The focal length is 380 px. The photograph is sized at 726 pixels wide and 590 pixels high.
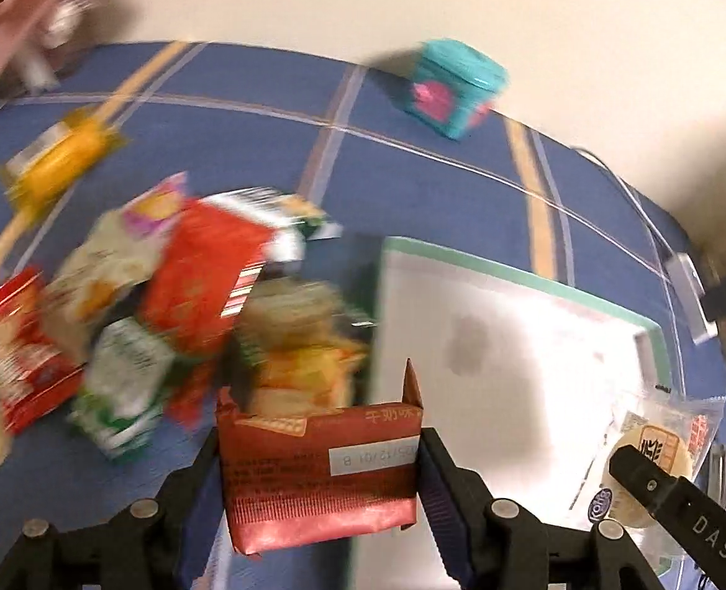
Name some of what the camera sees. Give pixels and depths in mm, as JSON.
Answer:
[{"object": "white tray", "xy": [521, 284], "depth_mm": 270}, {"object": "red snack packet", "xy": [318, 470], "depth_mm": 98}, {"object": "blue checked cloth", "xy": [259, 85], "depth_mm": 342}]

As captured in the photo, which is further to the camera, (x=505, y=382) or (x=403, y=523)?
(x=505, y=382)

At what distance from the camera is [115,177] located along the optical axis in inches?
9.78

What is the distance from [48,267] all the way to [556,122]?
57.4cm

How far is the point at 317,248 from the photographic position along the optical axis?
0.850 ft

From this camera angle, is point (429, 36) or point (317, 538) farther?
point (429, 36)

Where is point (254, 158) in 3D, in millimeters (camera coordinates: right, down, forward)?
(-84, -112, 286)

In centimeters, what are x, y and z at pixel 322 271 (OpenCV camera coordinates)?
(-2.7, -1.5, 25.1)

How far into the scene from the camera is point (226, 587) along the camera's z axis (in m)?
0.146

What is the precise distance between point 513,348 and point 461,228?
4.10 inches

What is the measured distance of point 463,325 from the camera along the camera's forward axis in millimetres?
258

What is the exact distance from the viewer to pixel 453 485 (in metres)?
0.086

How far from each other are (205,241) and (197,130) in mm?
166

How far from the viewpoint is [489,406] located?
9.23 inches

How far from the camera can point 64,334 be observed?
0.174 metres

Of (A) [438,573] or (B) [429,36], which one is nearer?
(A) [438,573]

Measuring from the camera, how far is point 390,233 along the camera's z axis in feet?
0.918

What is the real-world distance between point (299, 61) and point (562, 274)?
0.362 meters
